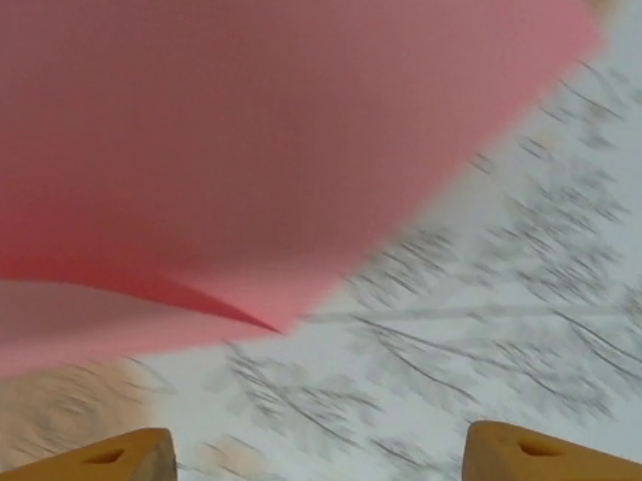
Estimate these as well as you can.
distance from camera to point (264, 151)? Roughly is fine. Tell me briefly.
Point (264, 151) appears at a camera distance of 140 millimetres.
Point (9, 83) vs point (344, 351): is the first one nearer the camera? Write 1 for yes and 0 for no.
1
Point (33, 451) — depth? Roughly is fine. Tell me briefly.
Along the camera's viewing axis, point (33, 451) is 139 millimetres out.
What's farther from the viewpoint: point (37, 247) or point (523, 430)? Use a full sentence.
As for point (37, 247) and point (523, 430), the farther away is point (37, 247).
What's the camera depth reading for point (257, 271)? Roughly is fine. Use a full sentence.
From the viewpoint of this photo, point (257, 271) is 144 millimetres away.
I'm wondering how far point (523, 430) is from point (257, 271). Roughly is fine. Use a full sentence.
In the real scene, point (257, 271) and point (523, 430) are separated by 77 millimetres, point to point.
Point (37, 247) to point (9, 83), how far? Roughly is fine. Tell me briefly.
Point (37, 247) and point (9, 83) sit about 39 millimetres from each other.
